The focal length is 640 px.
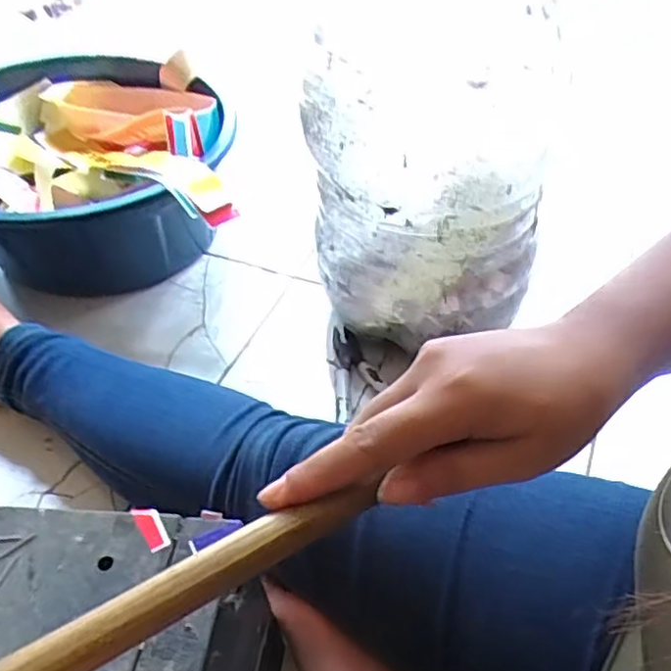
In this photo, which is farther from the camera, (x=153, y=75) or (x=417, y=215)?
(x=153, y=75)

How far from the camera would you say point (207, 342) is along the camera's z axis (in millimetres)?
764

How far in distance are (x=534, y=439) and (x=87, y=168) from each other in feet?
2.54

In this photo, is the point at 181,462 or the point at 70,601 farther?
the point at 181,462

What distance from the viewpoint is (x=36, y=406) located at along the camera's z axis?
2.080 feet

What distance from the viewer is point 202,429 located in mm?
550

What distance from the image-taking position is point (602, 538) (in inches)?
14.86

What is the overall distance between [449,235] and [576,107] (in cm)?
14.7

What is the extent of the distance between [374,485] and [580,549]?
217mm

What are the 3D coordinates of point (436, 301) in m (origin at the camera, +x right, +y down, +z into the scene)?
(0.102, -0.032, 0.635)

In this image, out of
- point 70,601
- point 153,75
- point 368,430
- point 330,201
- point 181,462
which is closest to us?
point 368,430

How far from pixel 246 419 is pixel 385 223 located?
0.696 feet

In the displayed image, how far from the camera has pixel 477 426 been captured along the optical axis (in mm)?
223

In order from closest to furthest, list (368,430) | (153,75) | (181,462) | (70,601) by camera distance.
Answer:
(368,430) → (70,601) → (181,462) → (153,75)

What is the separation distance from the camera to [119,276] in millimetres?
820

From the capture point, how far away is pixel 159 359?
2.451ft

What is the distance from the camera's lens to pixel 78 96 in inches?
35.88

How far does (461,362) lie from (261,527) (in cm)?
9.1

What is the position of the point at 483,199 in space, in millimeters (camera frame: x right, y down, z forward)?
(131, -115, 561)

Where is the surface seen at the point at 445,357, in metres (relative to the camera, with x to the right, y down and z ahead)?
(0.041, 0.008, 0.234)

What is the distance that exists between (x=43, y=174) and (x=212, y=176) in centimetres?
21.6

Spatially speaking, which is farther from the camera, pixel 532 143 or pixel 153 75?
pixel 153 75

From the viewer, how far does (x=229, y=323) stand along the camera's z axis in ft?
2.57
